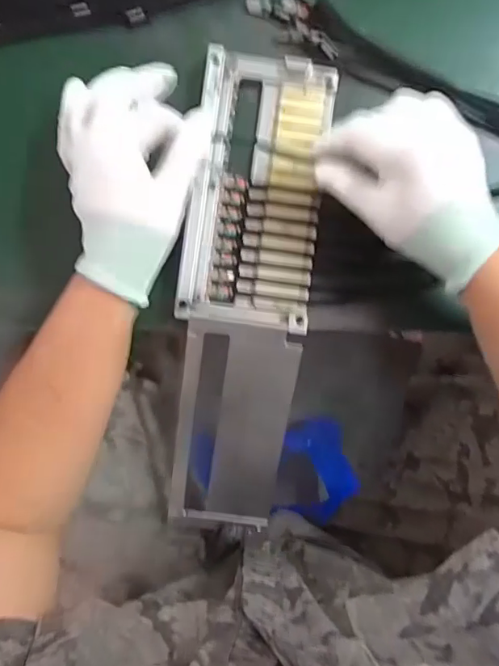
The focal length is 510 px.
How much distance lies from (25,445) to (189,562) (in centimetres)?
22.2

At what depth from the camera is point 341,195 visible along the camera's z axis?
34.8cm

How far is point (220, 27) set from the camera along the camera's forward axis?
0.399 meters

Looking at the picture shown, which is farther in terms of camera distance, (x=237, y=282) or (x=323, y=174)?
(x=237, y=282)

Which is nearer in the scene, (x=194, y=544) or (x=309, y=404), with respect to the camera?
(x=194, y=544)

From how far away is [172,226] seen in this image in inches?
13.60

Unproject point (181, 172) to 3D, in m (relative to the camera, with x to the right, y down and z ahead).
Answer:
(-0.045, -0.106, 0.338)

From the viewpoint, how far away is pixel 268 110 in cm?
39.7

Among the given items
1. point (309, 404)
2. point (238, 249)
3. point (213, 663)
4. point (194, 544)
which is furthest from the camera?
point (309, 404)

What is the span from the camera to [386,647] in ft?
0.890

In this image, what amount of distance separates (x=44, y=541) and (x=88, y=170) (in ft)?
0.857

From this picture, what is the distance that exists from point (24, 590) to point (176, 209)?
0.283 m

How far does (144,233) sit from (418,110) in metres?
0.193

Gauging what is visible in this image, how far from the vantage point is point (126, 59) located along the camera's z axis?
15.76 inches

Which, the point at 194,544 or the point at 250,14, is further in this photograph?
the point at 194,544

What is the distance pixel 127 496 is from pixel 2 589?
0.118 m

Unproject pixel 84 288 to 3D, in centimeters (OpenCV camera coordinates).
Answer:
(-10.9, -3.0, 34.0)

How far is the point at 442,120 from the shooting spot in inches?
12.88

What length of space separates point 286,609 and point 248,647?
5.4 cm

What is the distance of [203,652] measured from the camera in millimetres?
252

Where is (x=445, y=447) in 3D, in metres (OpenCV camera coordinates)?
(0.175, 0.102, 0.459)

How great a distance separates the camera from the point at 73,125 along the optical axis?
34.6cm

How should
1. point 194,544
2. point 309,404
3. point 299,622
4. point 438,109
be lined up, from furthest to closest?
point 309,404
point 194,544
point 438,109
point 299,622
